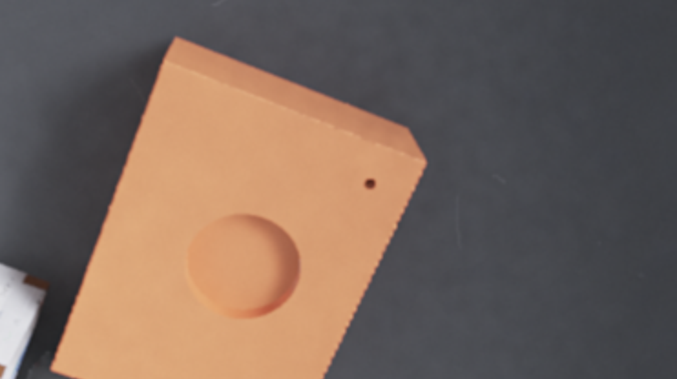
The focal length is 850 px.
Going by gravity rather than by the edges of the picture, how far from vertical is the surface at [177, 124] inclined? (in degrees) 90
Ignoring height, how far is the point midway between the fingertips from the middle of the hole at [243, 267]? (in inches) 2
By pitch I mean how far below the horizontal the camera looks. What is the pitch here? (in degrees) 69
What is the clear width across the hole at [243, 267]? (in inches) 2
